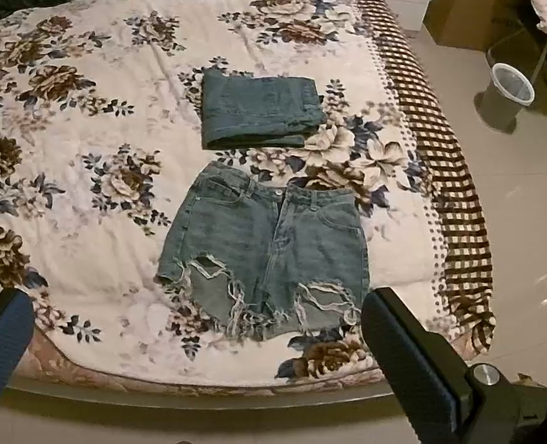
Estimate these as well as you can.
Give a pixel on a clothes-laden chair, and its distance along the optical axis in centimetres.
No clothes-laden chair in view, so I can't say.

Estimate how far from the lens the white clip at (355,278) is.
The camera can't see the white clip from here.

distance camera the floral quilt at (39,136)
~87.7 centimeters

